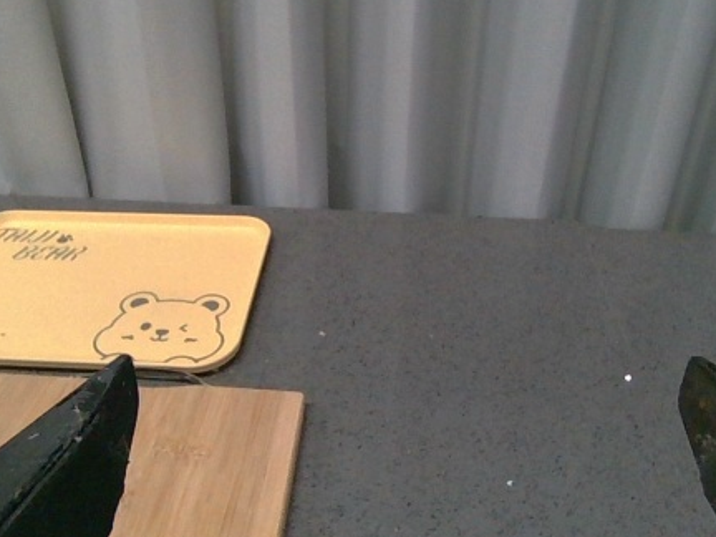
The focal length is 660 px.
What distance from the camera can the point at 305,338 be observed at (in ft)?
1.78

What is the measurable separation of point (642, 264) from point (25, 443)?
25.55 inches

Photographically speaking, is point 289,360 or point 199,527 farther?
point 289,360

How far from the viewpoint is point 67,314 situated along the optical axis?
565 mm

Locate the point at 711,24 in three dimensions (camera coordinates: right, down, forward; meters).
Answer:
(0.324, -0.224, 0.594)

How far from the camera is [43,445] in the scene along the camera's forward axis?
78 mm

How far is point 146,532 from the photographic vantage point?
374 millimetres

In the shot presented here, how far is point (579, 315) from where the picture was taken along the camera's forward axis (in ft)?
1.89

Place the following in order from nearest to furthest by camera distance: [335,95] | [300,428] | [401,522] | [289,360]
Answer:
[401,522] < [300,428] < [289,360] < [335,95]

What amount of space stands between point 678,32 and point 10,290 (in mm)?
658

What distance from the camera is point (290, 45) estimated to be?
63.1 cm

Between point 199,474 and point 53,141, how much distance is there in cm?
45.7

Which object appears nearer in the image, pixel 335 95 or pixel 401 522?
pixel 401 522

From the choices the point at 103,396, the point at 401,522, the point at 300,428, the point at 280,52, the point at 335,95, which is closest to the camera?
the point at 103,396

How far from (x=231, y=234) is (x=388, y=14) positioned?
27.0 centimetres

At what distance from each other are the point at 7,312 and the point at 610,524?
0.50 m

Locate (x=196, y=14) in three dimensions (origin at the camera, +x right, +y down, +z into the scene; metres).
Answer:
(-0.157, -0.247, 0.622)

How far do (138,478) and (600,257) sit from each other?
468 millimetres

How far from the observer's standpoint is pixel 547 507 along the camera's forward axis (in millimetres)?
416

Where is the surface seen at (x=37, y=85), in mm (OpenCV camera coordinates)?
(-329, -188, 655)

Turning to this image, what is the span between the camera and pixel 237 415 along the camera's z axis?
0.45 m

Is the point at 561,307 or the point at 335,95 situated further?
the point at 335,95

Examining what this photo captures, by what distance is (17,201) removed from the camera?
0.73 metres
